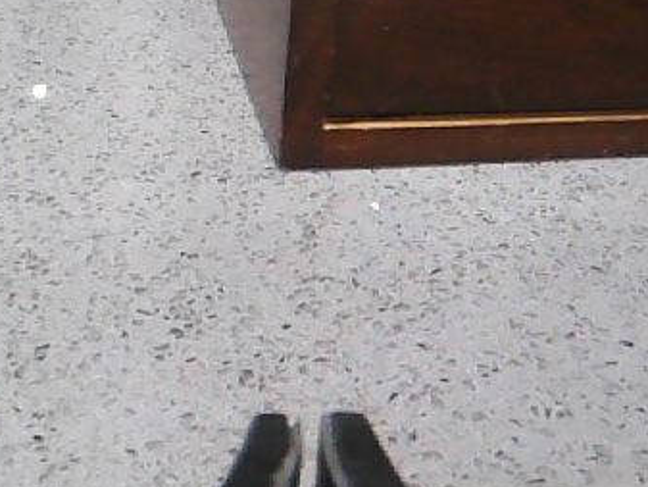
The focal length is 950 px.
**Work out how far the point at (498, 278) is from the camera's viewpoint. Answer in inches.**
8.7 in.

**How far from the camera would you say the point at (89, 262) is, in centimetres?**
20.8 cm.

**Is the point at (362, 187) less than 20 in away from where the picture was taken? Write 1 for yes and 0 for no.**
1

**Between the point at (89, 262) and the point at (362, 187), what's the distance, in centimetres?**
7.3 cm.

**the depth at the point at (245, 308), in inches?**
8.0 in.

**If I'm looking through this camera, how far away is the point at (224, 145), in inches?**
9.9 in.

